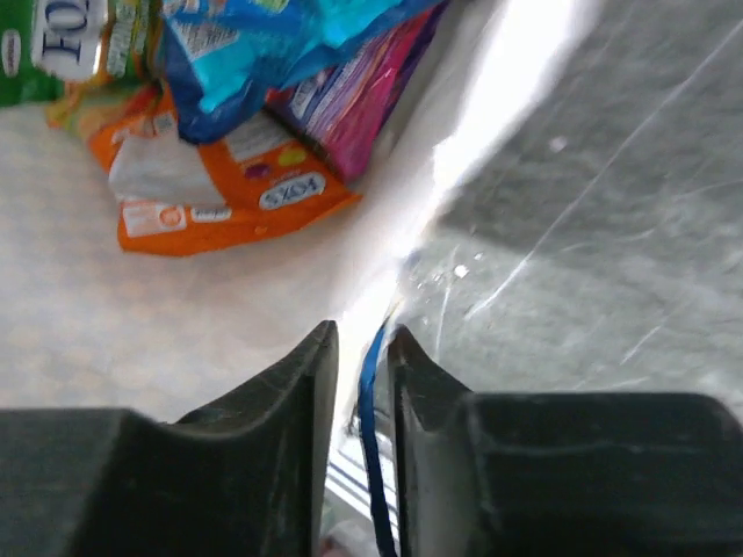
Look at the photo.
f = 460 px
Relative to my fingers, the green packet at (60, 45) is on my left.
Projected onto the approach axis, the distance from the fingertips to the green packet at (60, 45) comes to 0.18 m.
